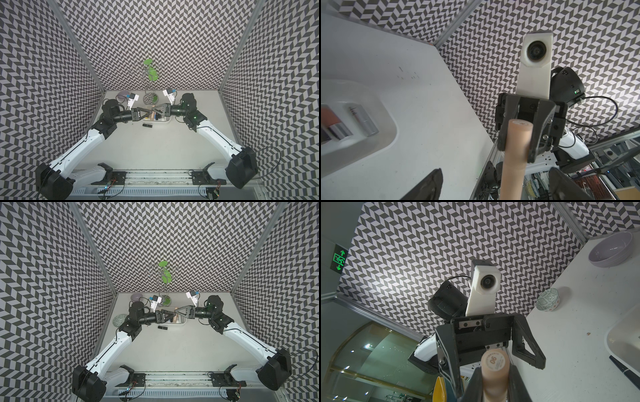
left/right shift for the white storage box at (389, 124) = 265mm to the left
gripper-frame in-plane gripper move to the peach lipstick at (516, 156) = 24mm to the right; 3mm up
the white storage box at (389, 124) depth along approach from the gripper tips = 181mm
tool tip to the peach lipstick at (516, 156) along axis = 12mm
